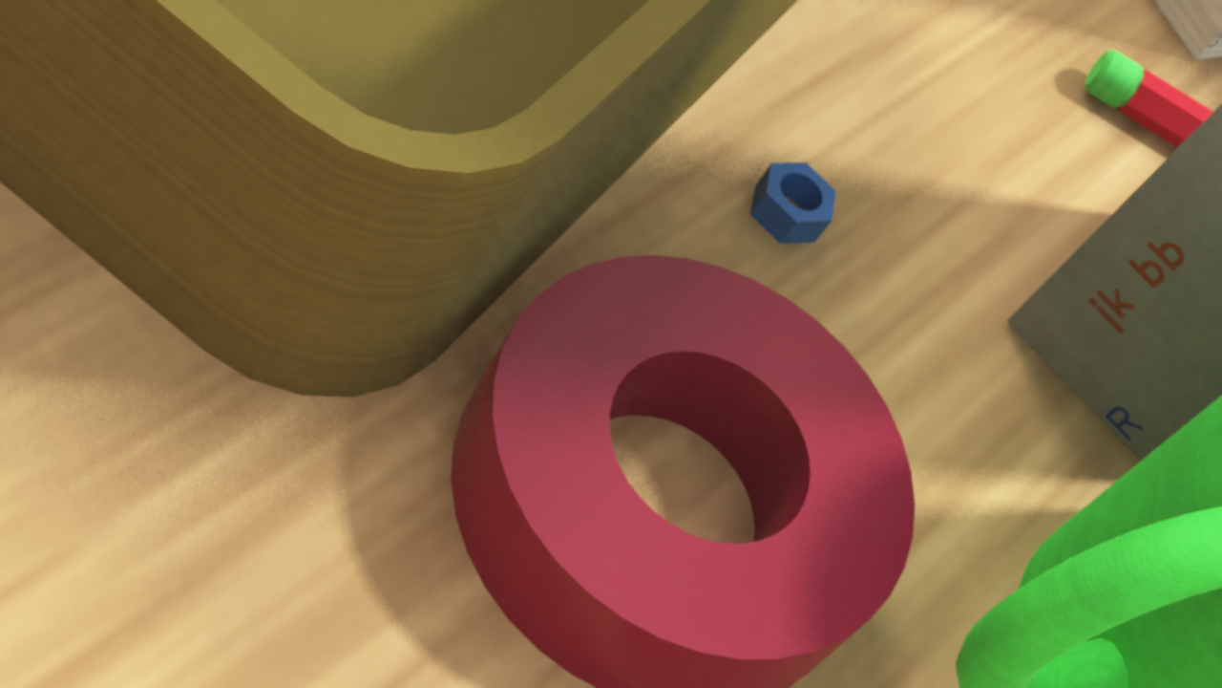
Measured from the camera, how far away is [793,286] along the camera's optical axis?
31.1 centimetres

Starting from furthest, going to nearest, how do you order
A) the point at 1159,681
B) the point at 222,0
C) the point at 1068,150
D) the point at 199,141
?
the point at 1068,150, the point at 222,0, the point at 1159,681, the point at 199,141

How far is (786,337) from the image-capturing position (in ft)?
0.91

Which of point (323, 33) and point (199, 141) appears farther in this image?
point (323, 33)

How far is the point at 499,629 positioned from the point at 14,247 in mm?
88

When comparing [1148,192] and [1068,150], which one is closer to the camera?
[1148,192]

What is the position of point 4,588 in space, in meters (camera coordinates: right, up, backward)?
(-0.077, -0.031, -0.228)

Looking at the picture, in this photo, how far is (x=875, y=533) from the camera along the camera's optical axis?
0.26m

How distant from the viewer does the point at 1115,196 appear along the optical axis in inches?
14.13

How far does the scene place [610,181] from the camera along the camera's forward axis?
0.30 metres

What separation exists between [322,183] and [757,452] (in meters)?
0.09

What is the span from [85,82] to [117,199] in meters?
0.02

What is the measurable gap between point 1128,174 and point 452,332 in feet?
0.54

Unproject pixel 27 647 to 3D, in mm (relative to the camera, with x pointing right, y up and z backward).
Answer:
(-73, -38, -225)

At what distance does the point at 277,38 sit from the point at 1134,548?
0.519ft

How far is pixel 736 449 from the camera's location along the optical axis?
0.924 ft

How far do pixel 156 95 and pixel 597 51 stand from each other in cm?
5.9

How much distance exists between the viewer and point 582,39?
0.32 metres

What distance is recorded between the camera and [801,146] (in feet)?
1.09

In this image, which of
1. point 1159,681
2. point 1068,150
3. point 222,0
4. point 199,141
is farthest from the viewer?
point 1068,150

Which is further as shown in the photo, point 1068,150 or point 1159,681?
point 1068,150

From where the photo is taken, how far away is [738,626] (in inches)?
9.63

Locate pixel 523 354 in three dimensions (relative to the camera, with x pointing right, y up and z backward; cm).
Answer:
(-1.2, -0.1, -25.6)
